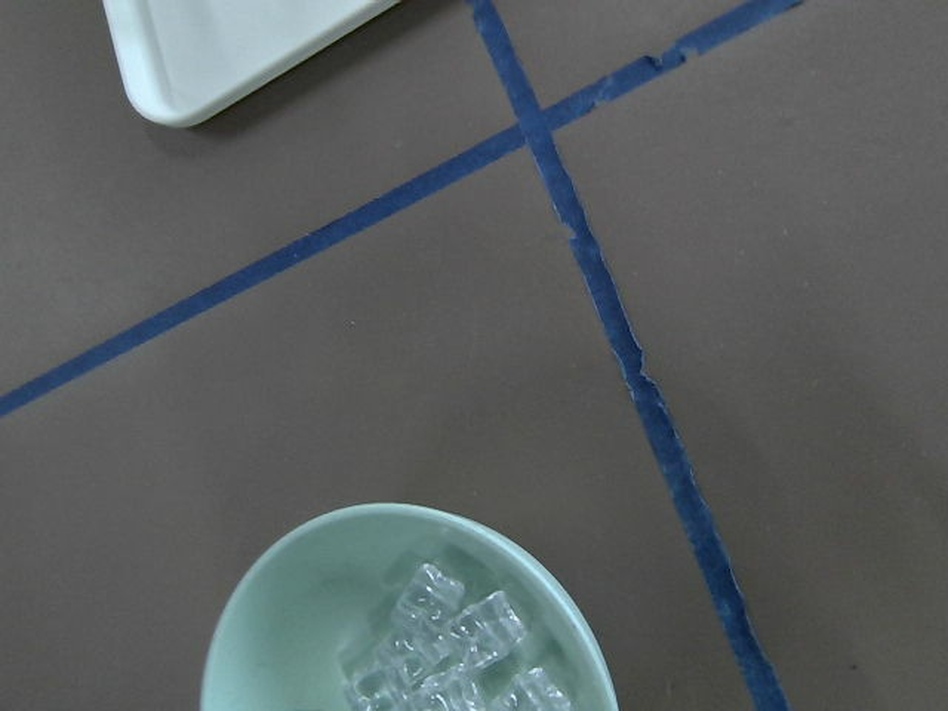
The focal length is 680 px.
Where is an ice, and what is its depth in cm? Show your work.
Pixel: (489, 628)
Endpoints: (470, 608), (500, 658)
Size in the image = √((500 - 470)² + (658 - 608)²) = 58 px
Actual size ≈ 2.0 cm
Distance = focal length × actual size / size in the image = 680 × 2.0 / 58 = 23.4 cm
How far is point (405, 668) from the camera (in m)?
0.244
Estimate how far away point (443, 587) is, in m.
0.237
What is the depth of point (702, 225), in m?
0.235
